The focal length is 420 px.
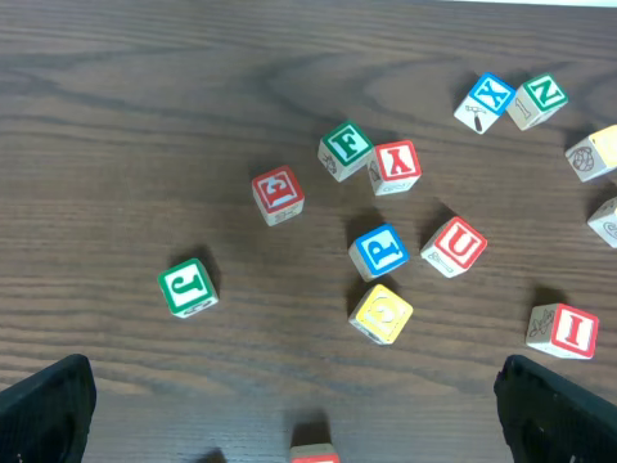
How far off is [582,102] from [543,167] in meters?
0.081

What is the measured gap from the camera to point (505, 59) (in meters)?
0.387

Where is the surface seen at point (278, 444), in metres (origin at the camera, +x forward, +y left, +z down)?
(0.284, 0.021, 0.146)

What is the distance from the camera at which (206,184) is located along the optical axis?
1.084ft

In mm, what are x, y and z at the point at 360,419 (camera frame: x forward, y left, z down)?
(293, -36, 132)

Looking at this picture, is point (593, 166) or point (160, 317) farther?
point (593, 166)

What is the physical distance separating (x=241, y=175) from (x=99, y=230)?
11.7 cm

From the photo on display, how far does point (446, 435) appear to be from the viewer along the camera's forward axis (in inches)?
11.63

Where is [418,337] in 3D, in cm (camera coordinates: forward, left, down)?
(31.2, -8.1, 7.9)

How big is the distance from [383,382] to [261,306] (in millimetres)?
103

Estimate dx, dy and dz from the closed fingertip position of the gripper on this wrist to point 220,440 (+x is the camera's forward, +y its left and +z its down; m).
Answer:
(0.187, 0.056, 0.109)

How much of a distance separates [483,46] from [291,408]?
355 mm

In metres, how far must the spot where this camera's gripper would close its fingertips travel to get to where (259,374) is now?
0.214

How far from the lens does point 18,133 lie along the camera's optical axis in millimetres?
329

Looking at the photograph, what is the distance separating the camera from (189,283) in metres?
0.279

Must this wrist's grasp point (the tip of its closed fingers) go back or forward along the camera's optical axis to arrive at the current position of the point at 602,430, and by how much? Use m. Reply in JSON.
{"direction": "back", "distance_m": 0.031}

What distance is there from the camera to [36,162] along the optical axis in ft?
1.061

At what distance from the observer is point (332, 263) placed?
32.2 centimetres

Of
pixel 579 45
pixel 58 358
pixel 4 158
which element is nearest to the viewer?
pixel 58 358

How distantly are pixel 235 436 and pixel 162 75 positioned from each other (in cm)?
29.4

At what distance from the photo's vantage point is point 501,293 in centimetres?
32.6

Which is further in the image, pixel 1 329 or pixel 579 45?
pixel 579 45

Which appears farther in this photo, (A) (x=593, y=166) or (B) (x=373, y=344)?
(A) (x=593, y=166)

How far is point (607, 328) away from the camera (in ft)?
1.069

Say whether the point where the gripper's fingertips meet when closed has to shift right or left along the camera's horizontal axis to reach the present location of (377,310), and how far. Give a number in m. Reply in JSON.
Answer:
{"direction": "right", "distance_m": 0.051}

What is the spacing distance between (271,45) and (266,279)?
210 millimetres

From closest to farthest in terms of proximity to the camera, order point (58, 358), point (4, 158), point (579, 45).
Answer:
point (58, 358) → point (4, 158) → point (579, 45)
